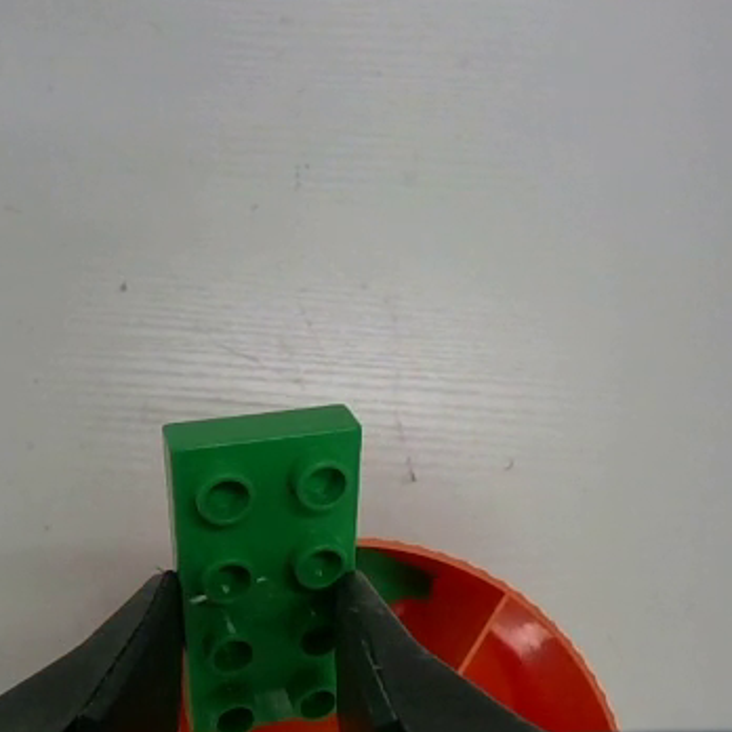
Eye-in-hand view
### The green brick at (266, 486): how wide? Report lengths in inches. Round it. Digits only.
1

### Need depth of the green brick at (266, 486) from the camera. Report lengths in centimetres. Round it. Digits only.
14

